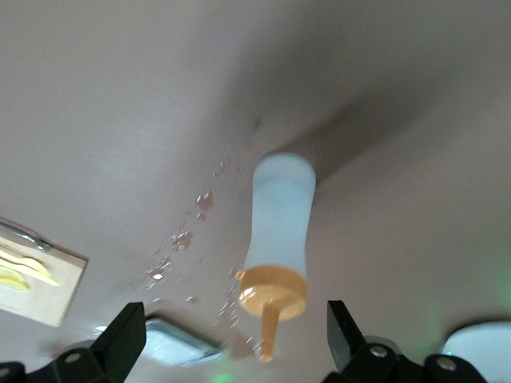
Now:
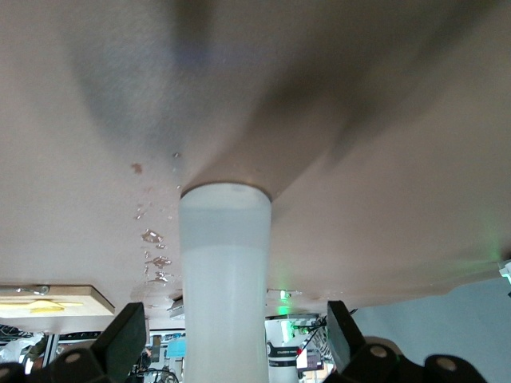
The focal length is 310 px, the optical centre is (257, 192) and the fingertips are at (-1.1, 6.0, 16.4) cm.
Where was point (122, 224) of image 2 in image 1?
[197, 175]
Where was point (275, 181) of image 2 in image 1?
[325, 166]
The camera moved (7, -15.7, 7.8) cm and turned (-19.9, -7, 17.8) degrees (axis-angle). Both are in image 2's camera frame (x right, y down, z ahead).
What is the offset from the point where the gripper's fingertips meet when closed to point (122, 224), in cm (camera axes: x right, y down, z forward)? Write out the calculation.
Same point in image 1: (197, 175)
Lens distortion: small
Without the rotation = (197, 175) rotated by (19.9, 7, -17.8) degrees = (213, 78)
Disparity in y = 78 − 224 = -146 px
Pixels from centre = 78 − 192 = -114 px
Depth = (focal length × move down − pixels from centre × move ahead) / disparity = (310 × (-15.7) − (-114) × 7.8) / (-146) = (-4867 − (-889.2)) / (-146) = -3977.8 / (-146) = 27.2 cm
Right of the camera = (x − centre x) × depth / focal length = (122 − 257) × 27.2 / 310 = -11.8 cm
Down from the camera = (y − centre y) × depth / focal length = (224 − 192) × 27.2 / 310 = 2.8 cm
Offset = (right, down, depth) − fingertips = (-11.8, 2.8, 27.2) − (-1.1, 6.0, 16.4) = (-10.7, -3.2, 10.8) cm
Would closing now pinch that exact spot? no
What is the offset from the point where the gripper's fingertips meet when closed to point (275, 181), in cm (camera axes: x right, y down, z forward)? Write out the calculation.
Same point in image 1: (325, 166)
Lens distortion: small
Without the rotation = (325, 166) rotated by (19.9, 7, -17.8) degrees = (344, 18)
Disparity in y = 18 − 181 = -163 px
Pixels from centre = 18 − 192 = -174 px
Depth = (focal length × move down − pixels from centre × move ahead) / disparity = (310 × (-15.7) − (-174) × 7.8) / (-163) = (-4867 − (-1357.2)) / (-163) = -3509.8 / (-163) = 21.5 cm
Right of the camera = (x − centre x) × depth / focal length = (275 − 257) × 21.5 / 310 = 1.2 cm
Down from the camera = (y − centre y) × depth / focal length = (181 − 192) × 21.5 / 310 = -0.8 cm
Offset = (right, down, depth) − fingertips = (1.2, -0.8, 21.5) − (-1.1, 6.0, 16.4) = (2.3, -6.8, 5.1) cm
Would closing now pinch that exact spot? no
